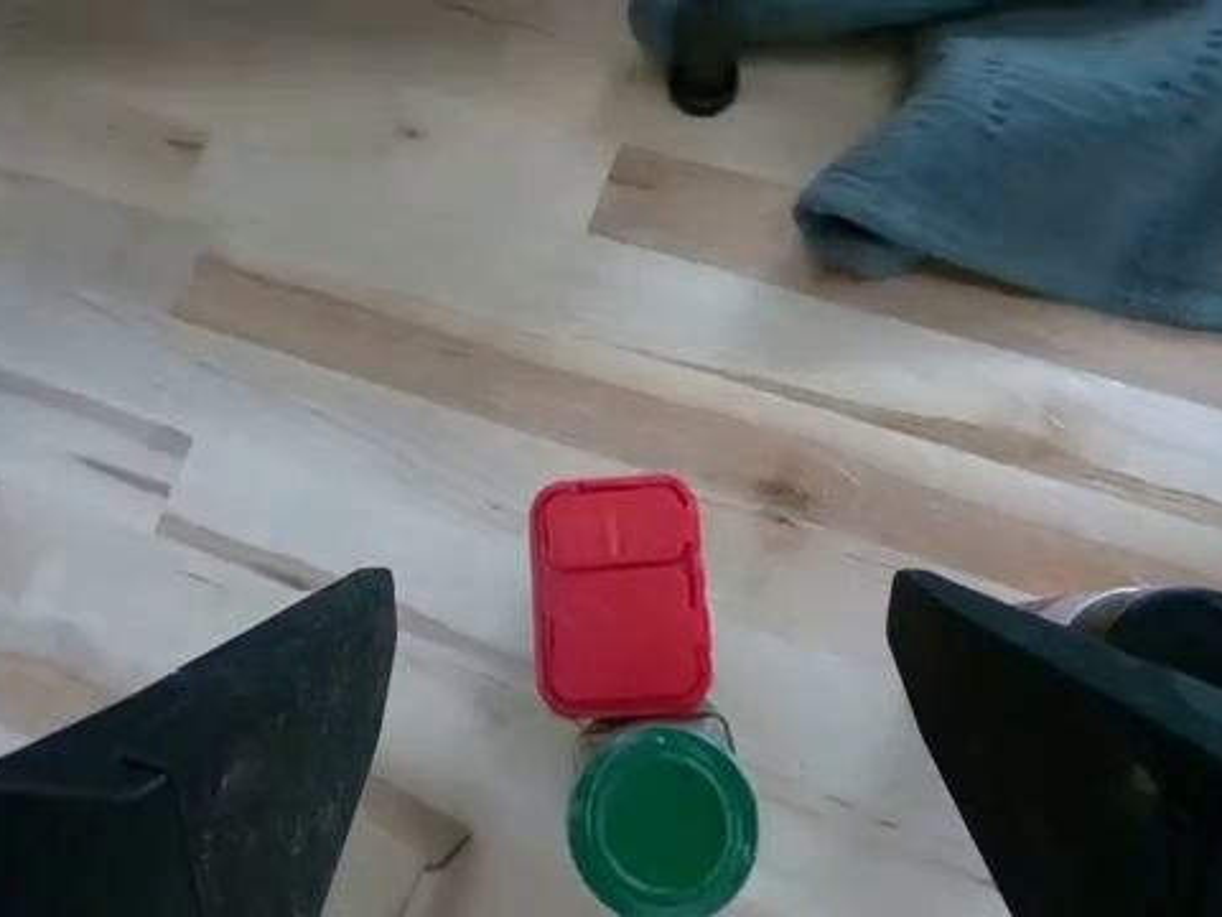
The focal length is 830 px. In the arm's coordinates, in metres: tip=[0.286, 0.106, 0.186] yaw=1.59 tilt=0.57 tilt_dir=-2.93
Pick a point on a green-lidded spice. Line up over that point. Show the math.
Green-lidded spice: at (660, 816)
Where the gripper would land: (664, 618)
Offset right in the image ≈ -0.001 m
Offset up in the image ≈ -0.045 m
Image right, in the arm's axes = (cos(yaw), sin(yaw)) = (cos(1.59), sin(1.59)) = (-0.019, 1.000)
Image up, in the arm's axes = (-sin(yaw), cos(yaw)) = (-1.000, -0.019)
Move = offset right * image right + offset up * image up = -0.001 * (-0.019, 1.000) + (-0.045) * (-1.000, -0.019) = (0.045, 0.000) m
Target = tip + move = (0.286, 0.106) + (0.045, 0.000) = (0.331, 0.106) m
Distance to move = sqrt(0.045^2 + 0.000^2) = 0.045 m
Lined up before moving (within 0.02 m)? 0.045 >= 0.02, so no
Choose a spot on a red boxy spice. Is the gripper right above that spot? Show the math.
Red boxy spice: at (617, 592)
Where the gripper would land: (664, 618)
Offset right in the image ≈ -0.013 m
Offset up in the image ≈ 0.007 m
Image right, in the arm's axes = (cos(yaw), sin(yaw)) = (cos(1.59), sin(1.59)) = (-0.019, 1.000)
Image up, in the arm's axes = (-sin(yaw), cos(yaw)) = (-1.000, -0.019)
Move = offset right * image right + offset up * image up = -0.013 * (-0.019, 1.000) + 0.007 * (-1.000, -0.019) = (-0.007, -0.013) m
Target = tip + move = (0.286, 0.106) + (-0.007, -0.013) = (0.279, 0.093) m
Distance to move = sqrt((-0.007)^2 + (-0.013)^2) = 0.015 m
Lined up (within 0.02 m)? 0.015 < 0.02, so yes
